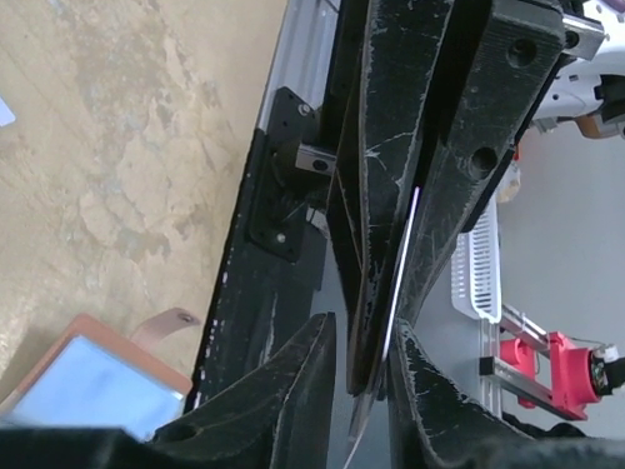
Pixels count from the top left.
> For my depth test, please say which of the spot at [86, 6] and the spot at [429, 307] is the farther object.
The spot at [429, 307] lies farther out.
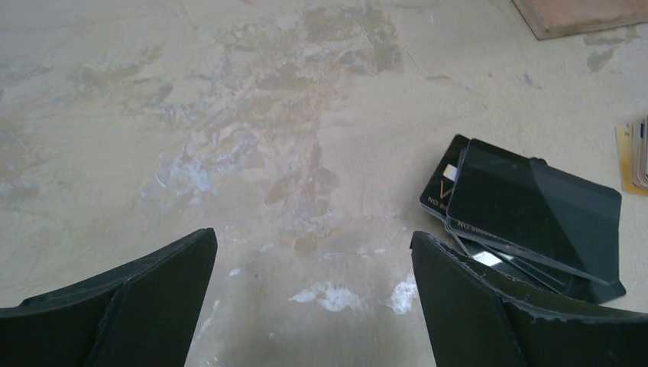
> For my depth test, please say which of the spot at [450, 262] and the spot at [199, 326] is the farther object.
The spot at [199, 326] lies farther out.
